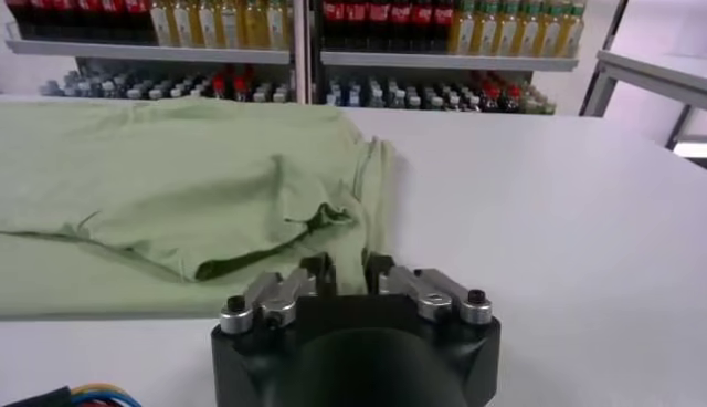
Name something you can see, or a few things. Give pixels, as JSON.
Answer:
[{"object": "shirt", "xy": [167, 188]}]

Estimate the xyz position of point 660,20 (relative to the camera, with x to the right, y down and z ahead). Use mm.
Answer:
(1487, -921, 1792)

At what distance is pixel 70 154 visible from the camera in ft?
1.16

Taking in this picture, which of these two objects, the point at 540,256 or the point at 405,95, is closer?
the point at 540,256

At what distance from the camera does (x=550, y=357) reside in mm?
184

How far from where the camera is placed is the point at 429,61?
121.8cm

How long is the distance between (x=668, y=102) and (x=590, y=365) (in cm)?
251.9

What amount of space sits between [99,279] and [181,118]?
0.28 m

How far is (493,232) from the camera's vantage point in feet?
0.89

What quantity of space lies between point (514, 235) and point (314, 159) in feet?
0.62

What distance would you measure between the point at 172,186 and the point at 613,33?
1362 millimetres

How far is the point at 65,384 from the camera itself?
162 millimetres

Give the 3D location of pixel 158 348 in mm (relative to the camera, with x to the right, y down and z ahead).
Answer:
(-98, 69, 179)

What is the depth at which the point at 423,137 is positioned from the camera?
0.42 meters

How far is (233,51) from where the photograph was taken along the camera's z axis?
46.62 inches

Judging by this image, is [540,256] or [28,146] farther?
[28,146]

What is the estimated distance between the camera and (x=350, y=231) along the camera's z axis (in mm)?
255

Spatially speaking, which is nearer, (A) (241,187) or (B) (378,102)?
(A) (241,187)
